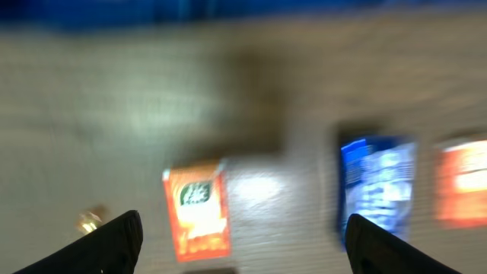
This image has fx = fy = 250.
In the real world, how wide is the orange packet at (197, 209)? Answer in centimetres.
I'd put it at 4.1 centimetres.
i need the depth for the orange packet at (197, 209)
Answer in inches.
It's 6.7 inches away.
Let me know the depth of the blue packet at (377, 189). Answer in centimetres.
It's 15.5 centimetres away.
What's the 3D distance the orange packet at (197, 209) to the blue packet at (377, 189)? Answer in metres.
Approximately 0.119 metres.
